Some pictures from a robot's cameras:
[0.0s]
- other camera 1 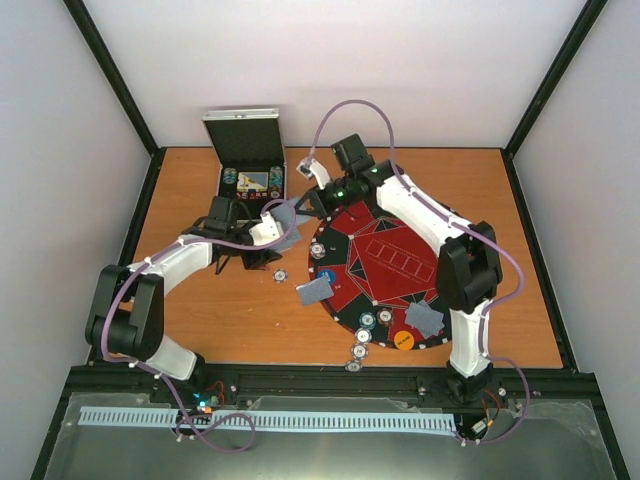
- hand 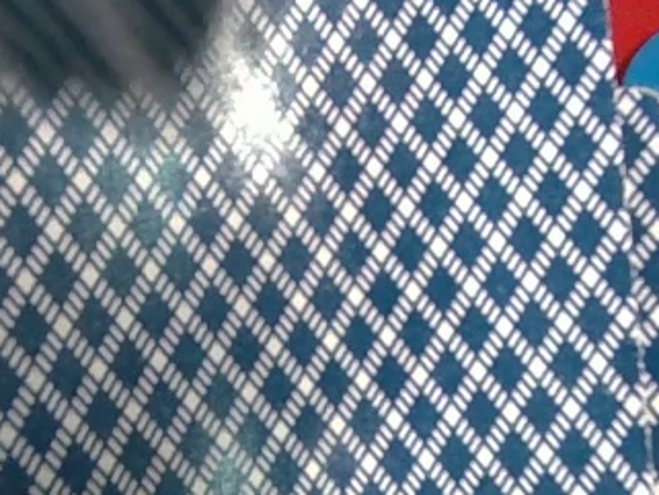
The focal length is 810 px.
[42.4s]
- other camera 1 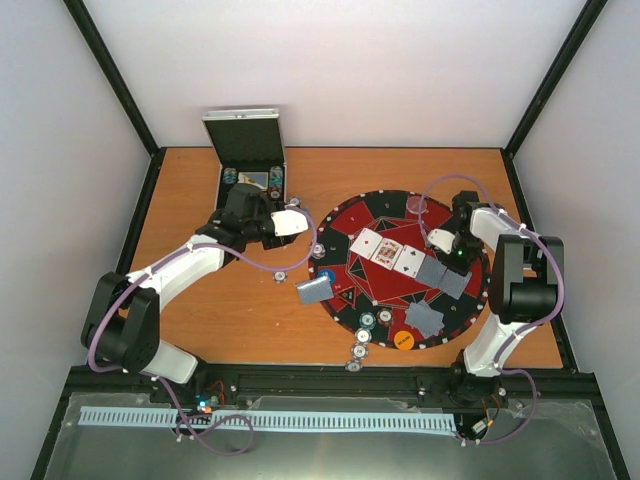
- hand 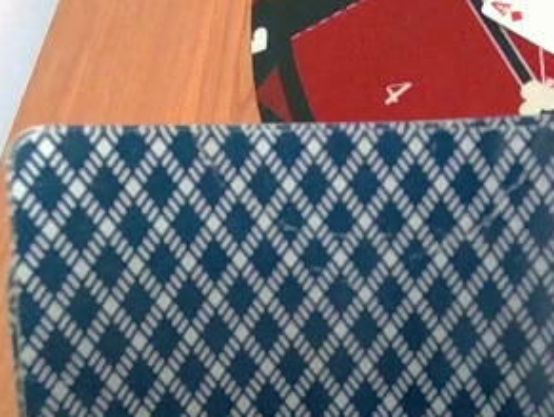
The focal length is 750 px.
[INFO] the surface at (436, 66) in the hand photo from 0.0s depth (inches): 2.3
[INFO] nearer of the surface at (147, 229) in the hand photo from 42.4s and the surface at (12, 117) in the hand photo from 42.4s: surface at (147, 229) in the hand photo from 42.4s
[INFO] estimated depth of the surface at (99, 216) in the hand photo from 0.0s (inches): 2.1
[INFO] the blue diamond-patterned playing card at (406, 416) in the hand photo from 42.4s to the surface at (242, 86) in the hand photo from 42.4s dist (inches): 12.7
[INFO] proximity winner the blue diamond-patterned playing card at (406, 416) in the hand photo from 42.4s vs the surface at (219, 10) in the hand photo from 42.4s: blue diamond-patterned playing card at (406, 416) in the hand photo from 42.4s
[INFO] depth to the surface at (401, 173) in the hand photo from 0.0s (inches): 2.3
